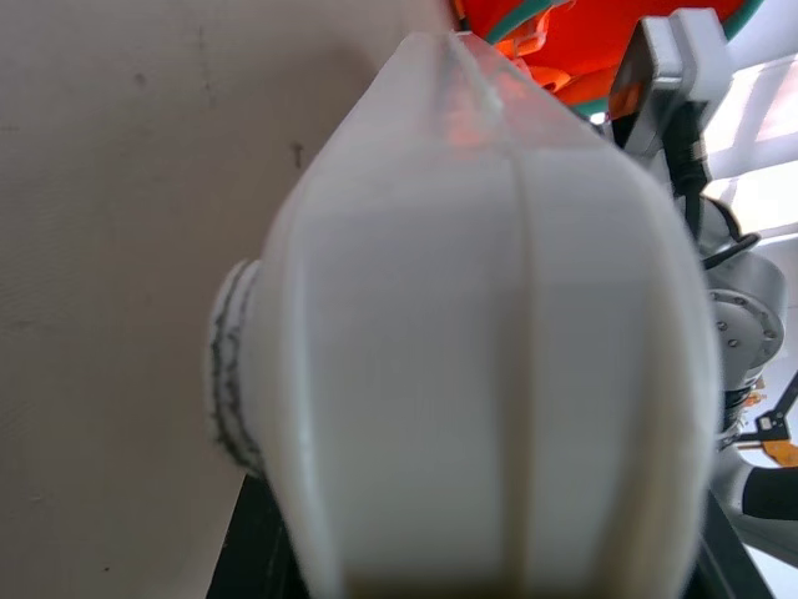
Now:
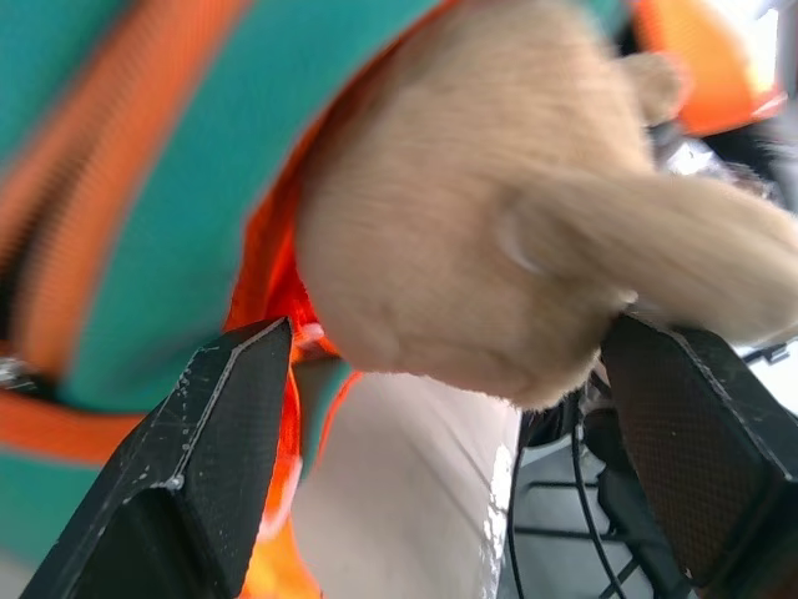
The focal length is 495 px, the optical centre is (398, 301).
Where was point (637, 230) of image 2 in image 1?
out of view
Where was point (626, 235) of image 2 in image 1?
out of view
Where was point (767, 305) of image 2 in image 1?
out of view
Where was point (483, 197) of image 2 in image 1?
out of view
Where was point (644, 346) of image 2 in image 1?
on the gripper
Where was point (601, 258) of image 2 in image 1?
out of view
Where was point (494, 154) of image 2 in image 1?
out of view
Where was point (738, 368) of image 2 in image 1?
on the gripper
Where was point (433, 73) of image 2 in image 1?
out of view
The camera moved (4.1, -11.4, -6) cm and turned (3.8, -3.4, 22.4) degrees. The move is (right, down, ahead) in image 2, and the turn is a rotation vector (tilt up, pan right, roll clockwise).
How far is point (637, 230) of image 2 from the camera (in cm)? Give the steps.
Match in image 1: out of view, so can't triangulate
Depth by eye ≈ 7.0 cm
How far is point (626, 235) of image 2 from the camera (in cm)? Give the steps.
Match in image 1: out of view, so can't triangulate
Depth by eye ≈ 7.1 cm
